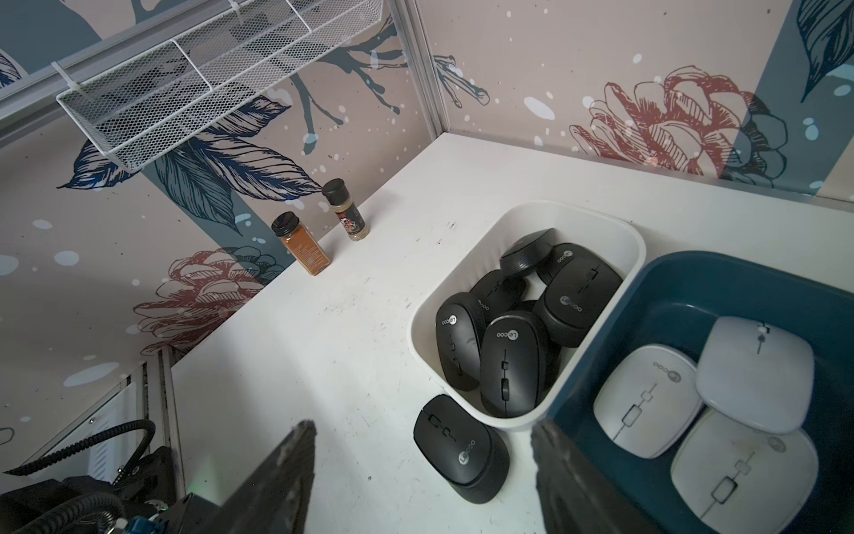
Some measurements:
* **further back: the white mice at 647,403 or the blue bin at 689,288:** The blue bin
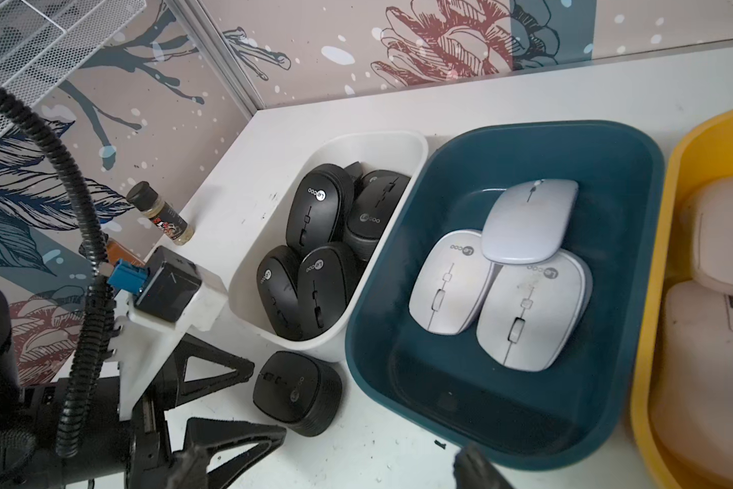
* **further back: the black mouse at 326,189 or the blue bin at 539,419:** The black mouse
